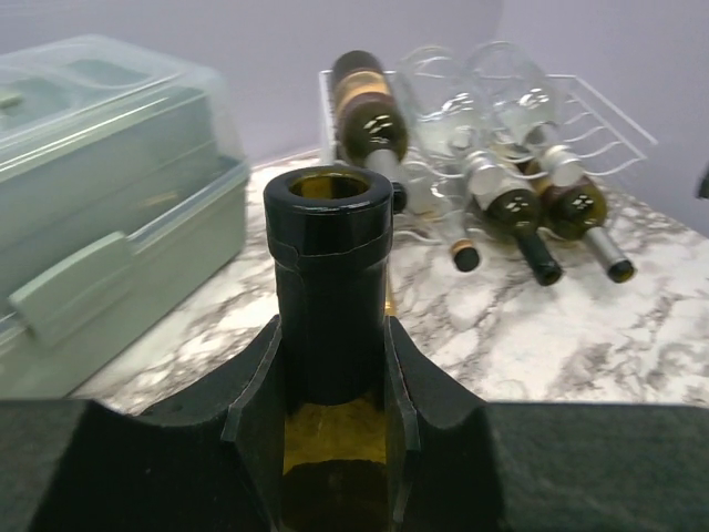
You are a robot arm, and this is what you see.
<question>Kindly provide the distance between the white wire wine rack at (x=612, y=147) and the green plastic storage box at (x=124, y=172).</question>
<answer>0.559 metres</answer>
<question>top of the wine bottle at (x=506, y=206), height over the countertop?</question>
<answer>0.161 metres</answer>
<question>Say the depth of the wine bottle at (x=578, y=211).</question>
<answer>0.537 metres</answer>
